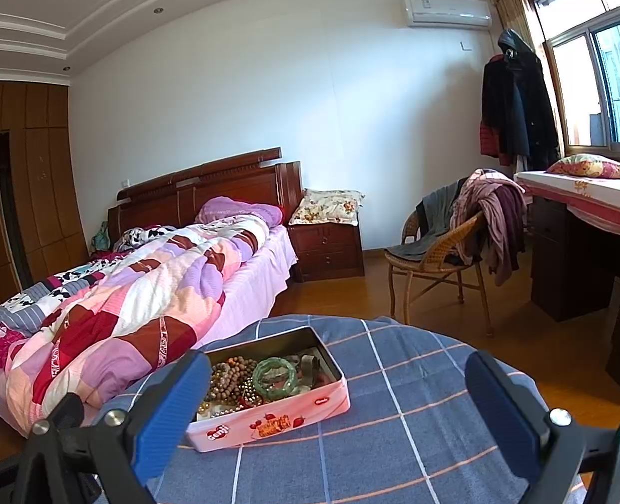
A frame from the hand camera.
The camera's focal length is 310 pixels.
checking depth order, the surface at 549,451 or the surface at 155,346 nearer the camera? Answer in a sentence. The surface at 549,451 is nearer the lens.
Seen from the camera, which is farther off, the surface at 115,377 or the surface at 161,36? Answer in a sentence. The surface at 161,36 sits farther back.
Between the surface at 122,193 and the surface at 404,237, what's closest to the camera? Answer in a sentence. The surface at 404,237 is closer to the camera.
